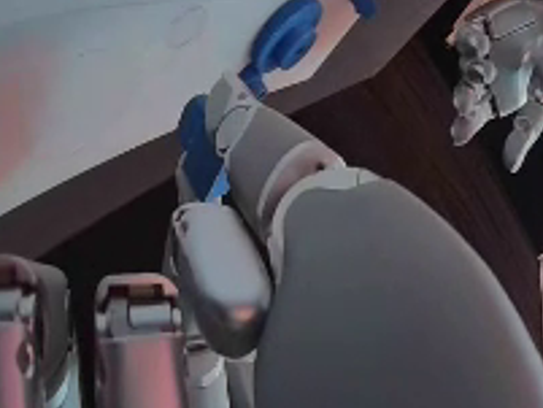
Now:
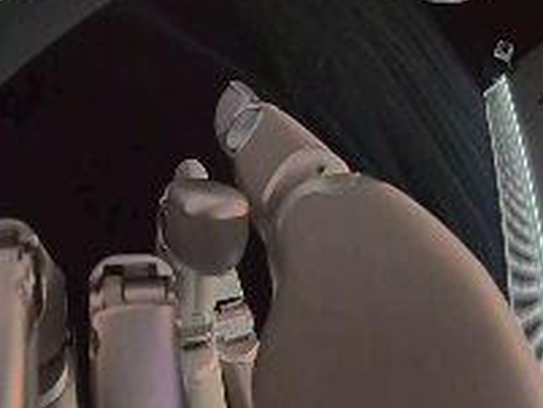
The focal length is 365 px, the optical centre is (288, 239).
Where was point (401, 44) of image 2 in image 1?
[470, 202]
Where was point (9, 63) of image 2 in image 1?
[162, 175]
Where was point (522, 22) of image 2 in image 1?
out of view
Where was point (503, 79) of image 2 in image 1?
out of view
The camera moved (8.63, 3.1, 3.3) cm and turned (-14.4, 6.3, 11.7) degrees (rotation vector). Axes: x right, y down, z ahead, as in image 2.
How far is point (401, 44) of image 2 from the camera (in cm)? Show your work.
In image 1: (470, 202)
Lens distortion: too large to triangulate
Depth by eye ≈ 176.1 cm
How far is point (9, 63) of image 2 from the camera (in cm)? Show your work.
In image 1: (162, 175)
Lens distortion: too large to triangulate
Depth by eye ≈ 26.0 cm
